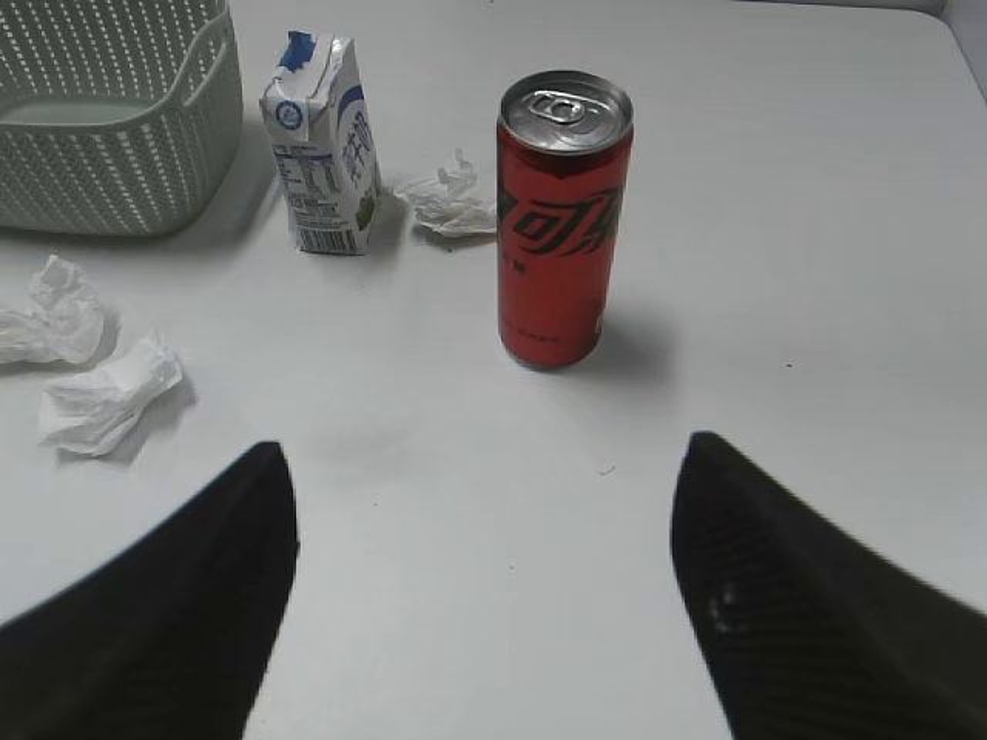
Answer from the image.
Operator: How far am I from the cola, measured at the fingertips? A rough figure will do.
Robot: The straight-line distance between the gripper tips and the cola is 21 centimetres.
